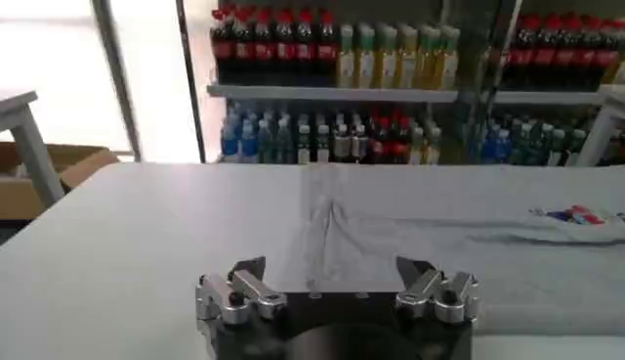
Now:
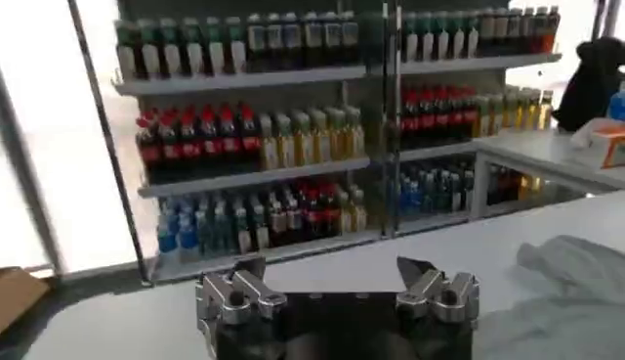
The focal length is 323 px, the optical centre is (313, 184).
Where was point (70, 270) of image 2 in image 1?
[148, 159]
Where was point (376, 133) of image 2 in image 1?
[473, 63]
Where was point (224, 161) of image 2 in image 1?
[295, 70]
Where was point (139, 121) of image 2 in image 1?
[214, 13]
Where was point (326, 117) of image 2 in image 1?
[417, 35]
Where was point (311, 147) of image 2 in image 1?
[392, 67]
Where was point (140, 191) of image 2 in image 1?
[208, 88]
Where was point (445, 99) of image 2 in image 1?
[576, 31]
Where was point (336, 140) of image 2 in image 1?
[423, 63]
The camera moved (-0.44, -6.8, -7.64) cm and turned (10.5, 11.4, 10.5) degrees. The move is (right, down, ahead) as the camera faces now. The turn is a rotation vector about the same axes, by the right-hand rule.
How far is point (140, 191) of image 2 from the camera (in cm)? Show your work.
Same point in image 1: (208, 88)
Lens distortion: small
Without the rotation = (208, 88) rotated by (-10.5, -11.4, -10.5) degrees = (124, 171)
Disparity in y = 171 - 191 = -20 px
Pixels from centre = 171 - 184 = -13 px
Depth = (focal length * move down - pixels from centre * move ahead) / disparity = (323 * (-6.8) - (-13) * (-7.64)) / (-20) = (-2196.4 - 99.32) / (-20) = -2295.72 / (-20) = 114.8 cm
